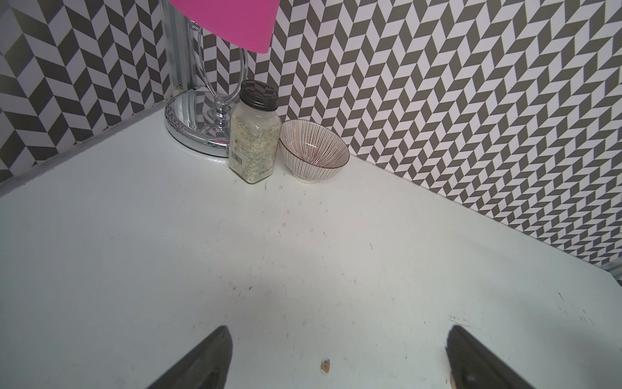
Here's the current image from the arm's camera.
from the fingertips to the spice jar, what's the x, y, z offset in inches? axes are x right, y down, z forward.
(-3.7, -6.1, 6.4)
